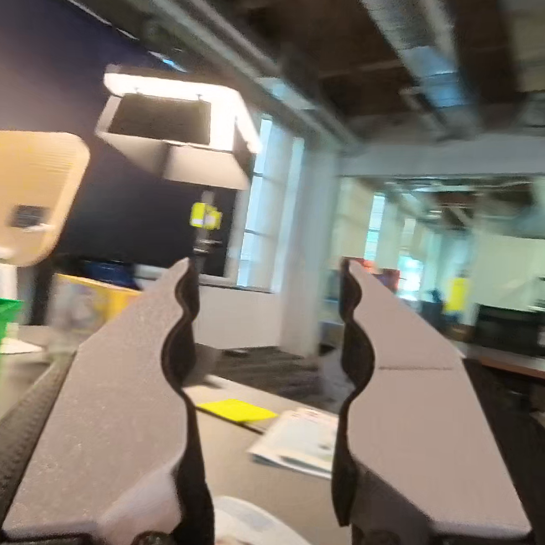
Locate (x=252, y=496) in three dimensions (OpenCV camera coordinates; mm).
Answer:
(-17, 192, 365)

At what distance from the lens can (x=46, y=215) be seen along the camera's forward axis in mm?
704

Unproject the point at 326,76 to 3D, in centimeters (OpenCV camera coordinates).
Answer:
(53.9, -195.6, 468.8)

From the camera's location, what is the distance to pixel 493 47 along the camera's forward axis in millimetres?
4010

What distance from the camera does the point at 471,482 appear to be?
66 mm

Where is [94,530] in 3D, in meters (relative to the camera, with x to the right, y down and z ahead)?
(-0.025, 0.036, 0.060)

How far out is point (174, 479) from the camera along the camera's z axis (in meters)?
0.068

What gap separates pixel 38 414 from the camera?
3.08 inches

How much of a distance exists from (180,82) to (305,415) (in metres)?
0.526

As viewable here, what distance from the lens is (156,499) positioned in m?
0.066

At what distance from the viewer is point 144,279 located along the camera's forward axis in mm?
3902

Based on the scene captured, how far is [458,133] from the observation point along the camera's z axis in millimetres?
4886

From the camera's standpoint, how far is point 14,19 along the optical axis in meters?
1.638
